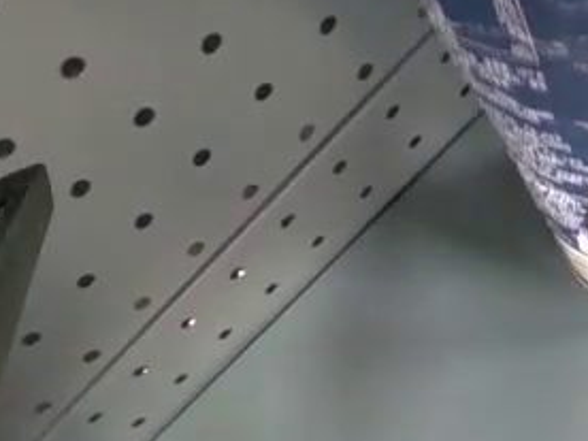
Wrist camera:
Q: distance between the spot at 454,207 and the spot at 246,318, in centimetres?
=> Best guess: 9 cm.
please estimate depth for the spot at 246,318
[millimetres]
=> Estimated at 260 mm.
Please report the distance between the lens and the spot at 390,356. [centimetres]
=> Its depth is about 25 cm.
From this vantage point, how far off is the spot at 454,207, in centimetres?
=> 26 cm from the camera.
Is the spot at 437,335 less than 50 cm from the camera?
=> Yep
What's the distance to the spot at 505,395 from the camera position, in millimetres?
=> Around 225 mm.
